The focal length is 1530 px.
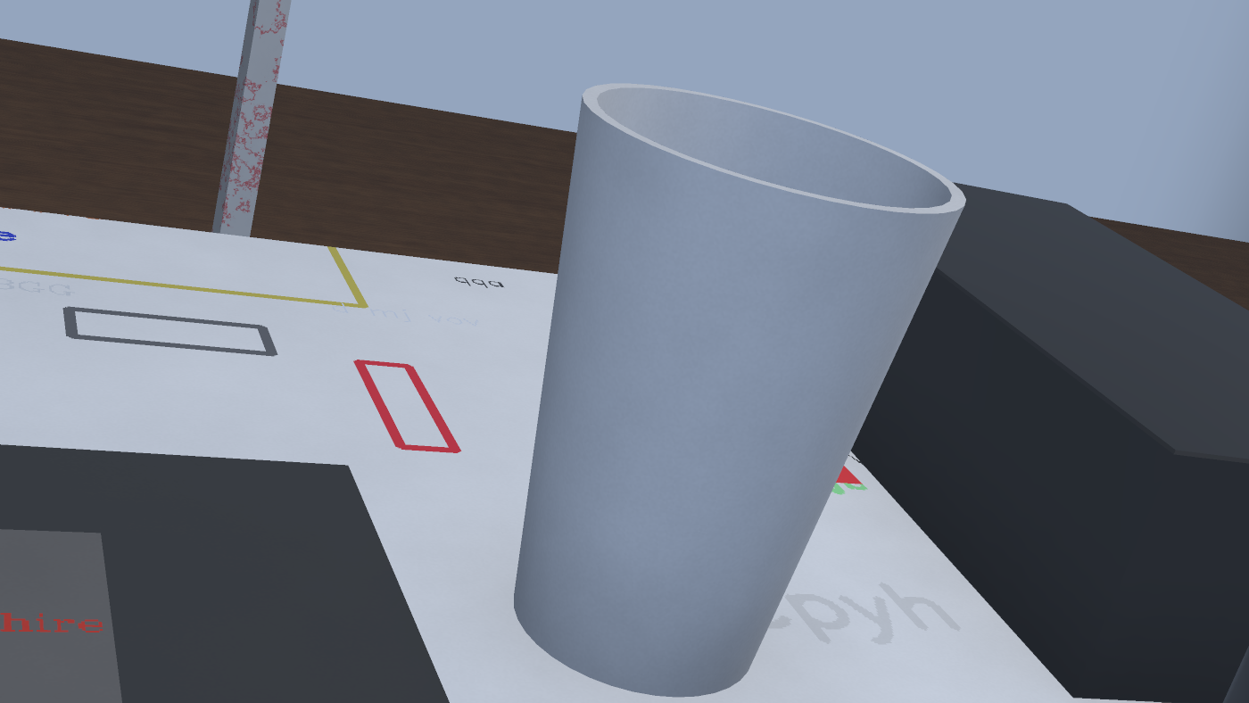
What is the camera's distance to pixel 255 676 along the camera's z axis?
29.4 centimetres

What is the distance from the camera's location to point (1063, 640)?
374 mm

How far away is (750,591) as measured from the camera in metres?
0.32

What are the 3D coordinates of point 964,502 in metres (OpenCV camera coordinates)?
(0.093, 0.041, 0.420)

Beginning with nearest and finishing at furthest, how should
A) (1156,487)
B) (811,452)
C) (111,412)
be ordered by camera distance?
(811,452), (1156,487), (111,412)

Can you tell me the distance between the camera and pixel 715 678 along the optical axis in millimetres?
327

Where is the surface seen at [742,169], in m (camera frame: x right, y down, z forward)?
(0.027, -0.041, 0.349)

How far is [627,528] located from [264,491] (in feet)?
0.34

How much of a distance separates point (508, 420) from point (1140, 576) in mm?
176

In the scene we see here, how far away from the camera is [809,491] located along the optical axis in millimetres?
311

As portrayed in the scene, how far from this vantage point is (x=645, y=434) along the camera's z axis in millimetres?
298

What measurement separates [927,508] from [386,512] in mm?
159

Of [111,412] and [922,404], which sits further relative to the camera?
[922,404]

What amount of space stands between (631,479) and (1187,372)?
0.610 feet

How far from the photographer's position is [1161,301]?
1.583 feet

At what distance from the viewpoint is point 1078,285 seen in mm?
474

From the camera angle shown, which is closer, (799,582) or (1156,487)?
(1156,487)
